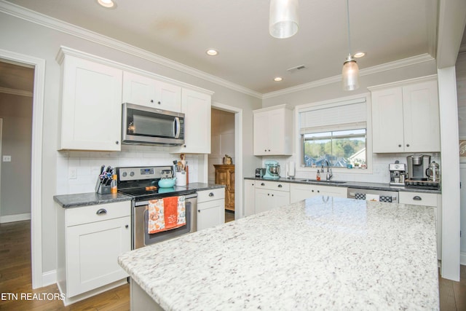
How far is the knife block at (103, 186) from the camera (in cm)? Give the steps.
Opposite edges: (96, 186), (111, 186)
Physical size ≈ 16.3 cm
Size in the image = 111 − 96 = 15 px
Focal length ≈ 230 px
Distance from the camera = focal length × physical size / size in the image = 230 × 16.3 / 15 = 249.9 cm
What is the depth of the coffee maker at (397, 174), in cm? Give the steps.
Opposite edges: (397, 160), (397, 185)
Physical size ≈ 33.3 cm
Size in the image = 185 − 160 = 25 px
Distance from the camera = focal length × physical size / size in the image = 230 × 33.3 / 25 = 306.4 cm
